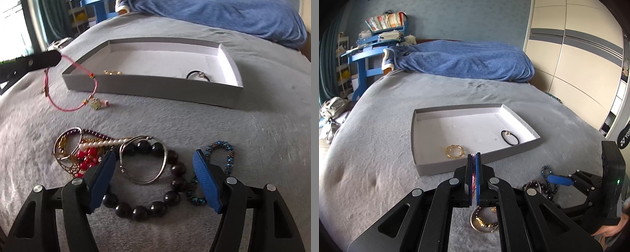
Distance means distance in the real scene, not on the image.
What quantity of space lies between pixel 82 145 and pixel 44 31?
2016 mm

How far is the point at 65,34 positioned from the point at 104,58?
1.887 metres

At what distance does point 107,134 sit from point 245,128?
17.2cm

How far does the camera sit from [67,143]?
15.7 cm

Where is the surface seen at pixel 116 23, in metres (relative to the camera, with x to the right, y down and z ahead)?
(-0.202, -0.530, 0.591)

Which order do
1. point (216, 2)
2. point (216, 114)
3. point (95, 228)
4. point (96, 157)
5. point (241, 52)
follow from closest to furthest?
1. point (95, 228)
2. point (96, 157)
3. point (216, 114)
4. point (241, 52)
5. point (216, 2)

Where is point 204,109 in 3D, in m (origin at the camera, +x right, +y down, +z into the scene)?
(0.065, -0.022, 0.185)

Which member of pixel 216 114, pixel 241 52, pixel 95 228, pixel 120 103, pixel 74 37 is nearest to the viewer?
pixel 95 228

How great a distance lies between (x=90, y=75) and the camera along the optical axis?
0.621ft

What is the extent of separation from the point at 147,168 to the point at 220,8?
97.8cm

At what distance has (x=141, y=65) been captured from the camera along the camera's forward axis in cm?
27.3

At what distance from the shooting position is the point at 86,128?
171 millimetres

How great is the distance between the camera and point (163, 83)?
178 mm

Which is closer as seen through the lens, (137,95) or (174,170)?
(174,170)

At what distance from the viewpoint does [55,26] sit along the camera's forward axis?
1.179 m

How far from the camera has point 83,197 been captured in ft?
0.212

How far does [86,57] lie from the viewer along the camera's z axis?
0.263m

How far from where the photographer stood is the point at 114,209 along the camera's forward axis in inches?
4.25

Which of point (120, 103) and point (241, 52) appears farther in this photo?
point (241, 52)

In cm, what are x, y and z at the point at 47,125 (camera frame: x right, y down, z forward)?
(-16.8, 0.1, 17.8)

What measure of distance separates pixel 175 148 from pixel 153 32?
1.603 ft

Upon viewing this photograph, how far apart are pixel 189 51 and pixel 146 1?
82.3 centimetres

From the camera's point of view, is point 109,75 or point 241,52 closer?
point 109,75
